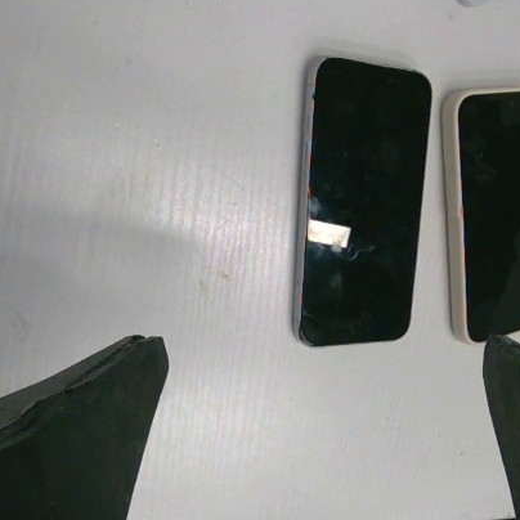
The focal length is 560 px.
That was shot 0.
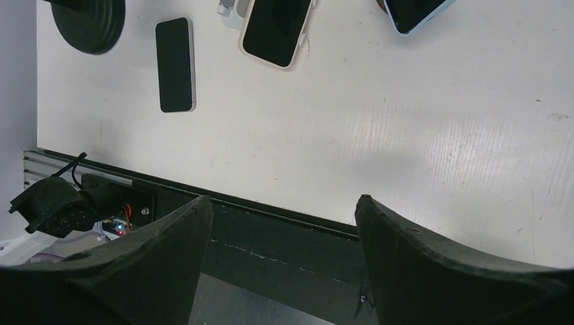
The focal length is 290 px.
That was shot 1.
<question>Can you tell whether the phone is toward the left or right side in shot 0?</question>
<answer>right</answer>
